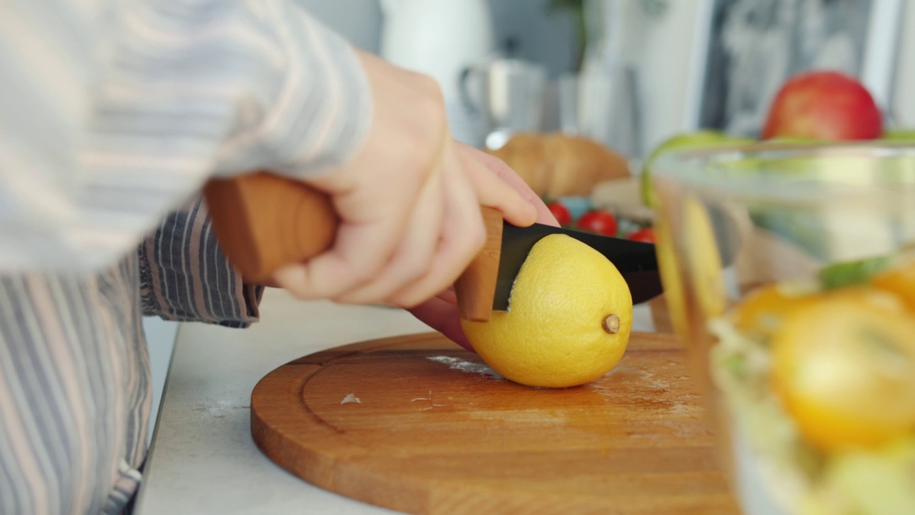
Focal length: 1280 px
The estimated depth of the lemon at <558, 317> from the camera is 0.518 m.
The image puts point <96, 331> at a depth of 0.455 m.
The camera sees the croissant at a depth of 1.097 m.
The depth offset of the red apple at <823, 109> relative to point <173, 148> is 0.488 m.
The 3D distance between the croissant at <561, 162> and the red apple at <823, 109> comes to 0.285 m.
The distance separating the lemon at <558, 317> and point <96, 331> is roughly 0.180 m.
